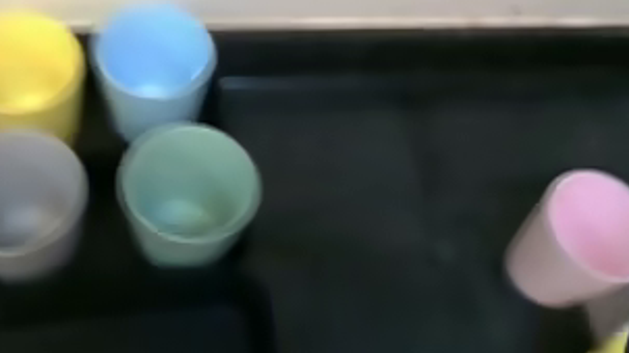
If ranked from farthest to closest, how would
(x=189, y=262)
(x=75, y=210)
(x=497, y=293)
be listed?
1. (x=497, y=293)
2. (x=189, y=262)
3. (x=75, y=210)

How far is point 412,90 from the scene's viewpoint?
1.902 feet

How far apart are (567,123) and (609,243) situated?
16.9 centimetres

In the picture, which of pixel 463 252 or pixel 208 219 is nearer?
pixel 208 219

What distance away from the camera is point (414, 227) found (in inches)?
20.35

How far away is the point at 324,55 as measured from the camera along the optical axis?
525 millimetres

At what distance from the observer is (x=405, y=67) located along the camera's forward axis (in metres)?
0.563

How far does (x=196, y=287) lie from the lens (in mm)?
447

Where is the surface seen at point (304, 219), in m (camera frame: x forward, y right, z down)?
(0.495, -0.008, 0.030)

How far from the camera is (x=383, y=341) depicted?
46.4 cm

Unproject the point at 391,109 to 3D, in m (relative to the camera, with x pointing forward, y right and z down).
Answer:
(0.573, 0.065, -0.058)

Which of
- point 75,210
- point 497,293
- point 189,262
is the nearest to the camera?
point 75,210

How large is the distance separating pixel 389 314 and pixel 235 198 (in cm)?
14.0

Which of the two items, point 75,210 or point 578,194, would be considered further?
point 578,194

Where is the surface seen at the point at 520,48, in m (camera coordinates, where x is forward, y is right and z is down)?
(0.583, 0.177, -0.111)

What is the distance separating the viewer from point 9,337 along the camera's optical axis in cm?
40.0

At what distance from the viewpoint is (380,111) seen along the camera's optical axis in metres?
0.569

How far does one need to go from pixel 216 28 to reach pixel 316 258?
180mm

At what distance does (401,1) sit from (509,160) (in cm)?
17.3

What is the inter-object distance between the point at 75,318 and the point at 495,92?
399 millimetres

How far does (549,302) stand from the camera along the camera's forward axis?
50.8 cm

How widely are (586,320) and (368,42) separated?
26.2 cm

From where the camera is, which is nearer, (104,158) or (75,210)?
(75,210)
